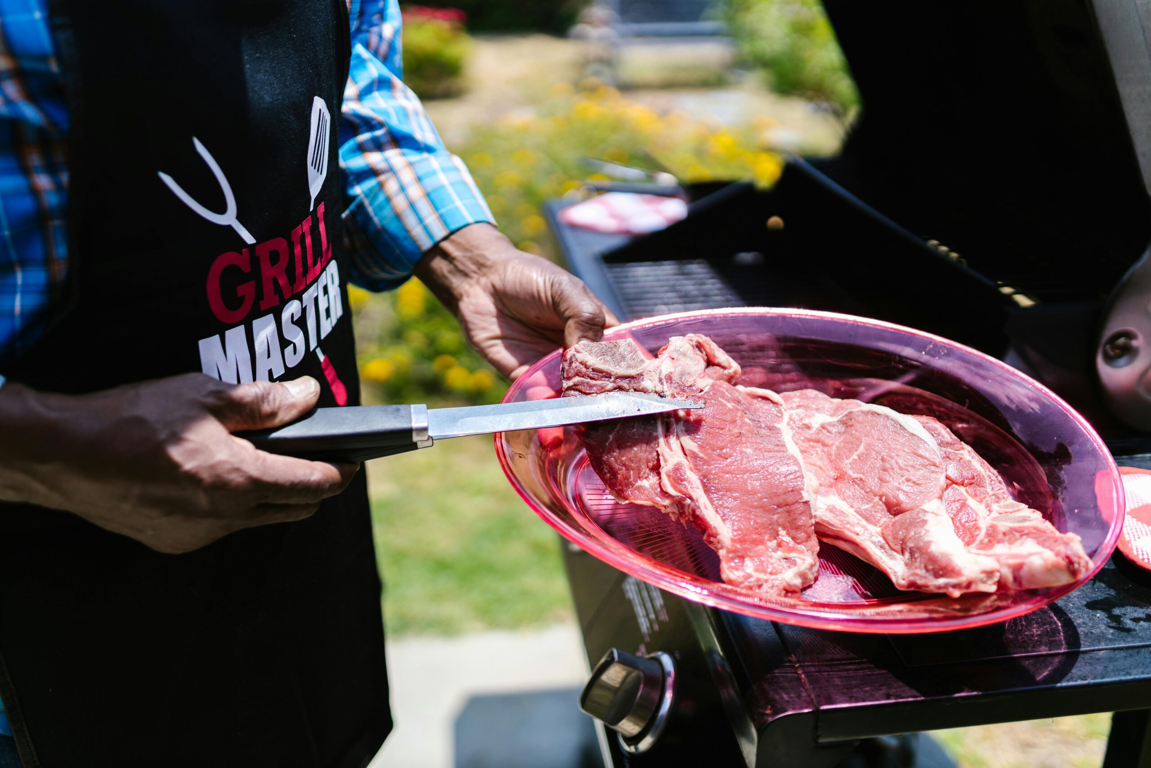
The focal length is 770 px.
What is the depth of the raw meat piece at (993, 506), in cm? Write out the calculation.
Opposite edges: (911, 415), (1090, 565)
Actual span ≈ 33.5 cm
Span in the image = √((1090 − 911)² + (565 − 415)²) = 234 px
Depth = focal length × actual span / span in the image = 770 × 33.5 / 234 = 110.2 cm
